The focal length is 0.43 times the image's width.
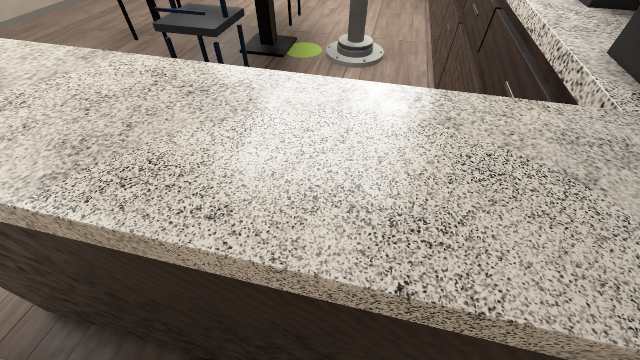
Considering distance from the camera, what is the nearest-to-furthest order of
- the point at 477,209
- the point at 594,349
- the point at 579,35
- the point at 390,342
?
the point at 594,349 → the point at 477,209 → the point at 390,342 → the point at 579,35

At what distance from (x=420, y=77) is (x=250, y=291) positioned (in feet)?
8.030

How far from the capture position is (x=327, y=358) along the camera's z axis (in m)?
0.594

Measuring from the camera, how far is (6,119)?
0.431 meters

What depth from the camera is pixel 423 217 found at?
309 mm

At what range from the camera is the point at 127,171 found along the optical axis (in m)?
0.356

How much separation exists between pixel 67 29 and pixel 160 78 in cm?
391.1

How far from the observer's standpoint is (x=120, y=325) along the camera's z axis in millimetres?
931

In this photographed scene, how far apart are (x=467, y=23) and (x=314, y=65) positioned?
130.4cm

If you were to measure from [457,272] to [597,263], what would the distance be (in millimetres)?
136

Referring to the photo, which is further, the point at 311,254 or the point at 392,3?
the point at 392,3

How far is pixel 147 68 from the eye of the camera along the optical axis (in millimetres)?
546

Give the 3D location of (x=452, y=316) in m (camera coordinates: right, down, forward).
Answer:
(0.117, 0.120, 0.253)

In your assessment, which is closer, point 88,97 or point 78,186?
point 78,186

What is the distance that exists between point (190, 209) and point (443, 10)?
9.107ft

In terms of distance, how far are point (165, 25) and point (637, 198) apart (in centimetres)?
226.8

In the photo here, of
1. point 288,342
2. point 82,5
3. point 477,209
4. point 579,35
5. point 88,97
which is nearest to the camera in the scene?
point 477,209

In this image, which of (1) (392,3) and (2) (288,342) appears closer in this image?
(2) (288,342)

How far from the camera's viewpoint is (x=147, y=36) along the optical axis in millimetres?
3029

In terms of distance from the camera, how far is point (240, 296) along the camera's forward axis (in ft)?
1.455

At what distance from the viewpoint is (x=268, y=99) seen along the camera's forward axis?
472 millimetres

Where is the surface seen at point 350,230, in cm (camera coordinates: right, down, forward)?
(3.2, 5.2, 29.7)

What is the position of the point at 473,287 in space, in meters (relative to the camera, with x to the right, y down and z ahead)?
(0.137, 0.096, 0.256)
